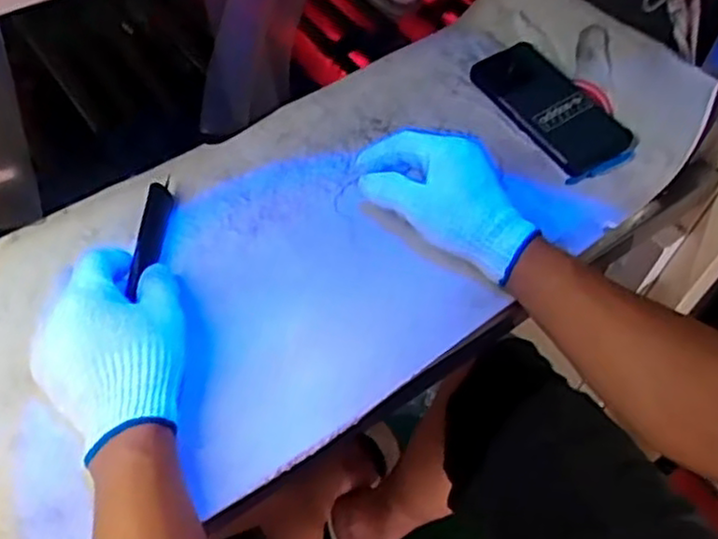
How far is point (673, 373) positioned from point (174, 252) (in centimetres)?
40.8

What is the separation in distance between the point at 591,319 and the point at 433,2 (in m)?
0.521

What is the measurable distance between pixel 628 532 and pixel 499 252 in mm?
270

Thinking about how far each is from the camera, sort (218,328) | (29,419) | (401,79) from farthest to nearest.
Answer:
(401,79) → (218,328) → (29,419)

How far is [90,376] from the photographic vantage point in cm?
49.6

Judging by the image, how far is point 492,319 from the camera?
61.6 cm

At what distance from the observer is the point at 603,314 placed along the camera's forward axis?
56.1 centimetres

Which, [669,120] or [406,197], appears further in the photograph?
[669,120]

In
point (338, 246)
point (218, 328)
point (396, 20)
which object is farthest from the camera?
point (396, 20)

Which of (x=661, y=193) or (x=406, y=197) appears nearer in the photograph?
(x=406, y=197)

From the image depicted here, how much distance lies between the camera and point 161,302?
1.761ft

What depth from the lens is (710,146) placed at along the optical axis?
0.726 m

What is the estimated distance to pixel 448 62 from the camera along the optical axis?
77.8 cm

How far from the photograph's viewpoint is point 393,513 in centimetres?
104.4

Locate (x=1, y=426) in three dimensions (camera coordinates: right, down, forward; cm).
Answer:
(-26.1, 11.4, 53.8)

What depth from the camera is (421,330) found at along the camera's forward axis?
0.613 meters

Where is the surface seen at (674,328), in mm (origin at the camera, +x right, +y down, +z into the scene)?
(236, 44, 549)

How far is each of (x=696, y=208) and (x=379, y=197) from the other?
37.3cm

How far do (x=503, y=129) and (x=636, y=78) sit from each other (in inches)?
5.41

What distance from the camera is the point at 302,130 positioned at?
716mm

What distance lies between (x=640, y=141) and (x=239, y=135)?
1.274ft

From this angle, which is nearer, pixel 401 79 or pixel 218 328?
pixel 218 328

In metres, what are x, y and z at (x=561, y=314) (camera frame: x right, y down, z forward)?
(0.158, 0.035, 0.573)
